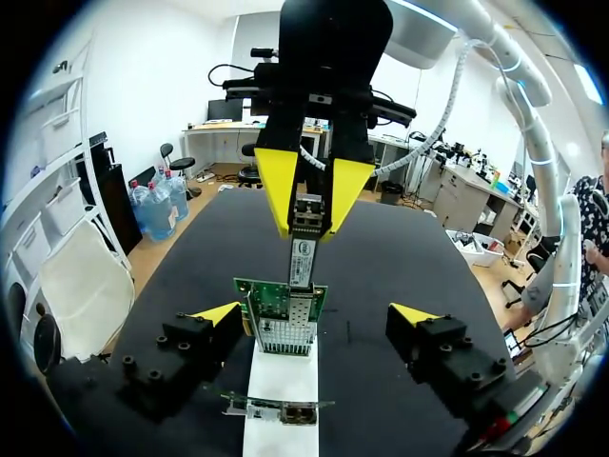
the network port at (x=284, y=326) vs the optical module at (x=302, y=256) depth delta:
45 mm
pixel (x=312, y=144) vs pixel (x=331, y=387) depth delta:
1927 mm
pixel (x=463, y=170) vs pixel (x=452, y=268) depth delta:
1325 mm
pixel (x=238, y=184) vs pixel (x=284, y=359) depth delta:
2181 mm
